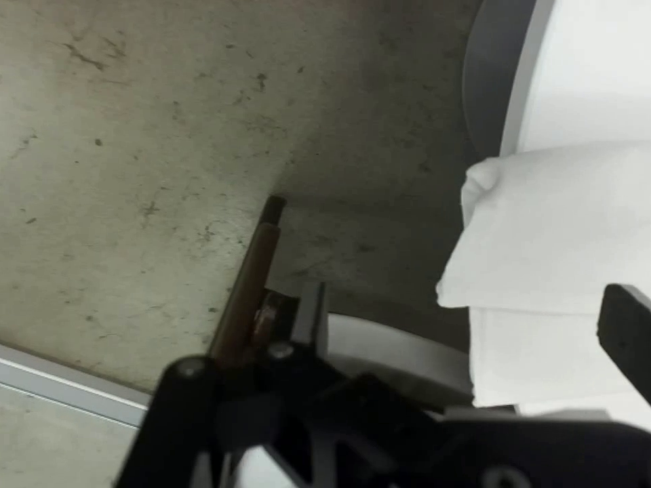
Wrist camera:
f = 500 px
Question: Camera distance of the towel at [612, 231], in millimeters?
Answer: Around 274 mm

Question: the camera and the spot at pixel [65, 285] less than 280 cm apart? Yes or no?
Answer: Yes

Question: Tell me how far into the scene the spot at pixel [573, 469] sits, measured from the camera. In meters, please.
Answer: Around 0.082 m

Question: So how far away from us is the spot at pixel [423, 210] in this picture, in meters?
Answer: Around 1.052 m

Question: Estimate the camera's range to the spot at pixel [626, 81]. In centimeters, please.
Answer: Around 24.3 cm

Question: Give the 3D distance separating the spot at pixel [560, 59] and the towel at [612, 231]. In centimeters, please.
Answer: Around 10.3 cm

